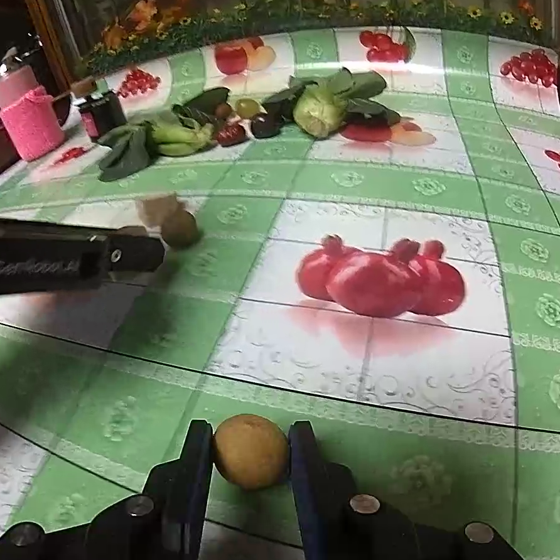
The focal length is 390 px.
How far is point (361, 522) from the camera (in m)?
0.069
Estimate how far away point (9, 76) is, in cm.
37.8
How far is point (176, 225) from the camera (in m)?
0.225
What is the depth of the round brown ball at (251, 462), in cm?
11.8
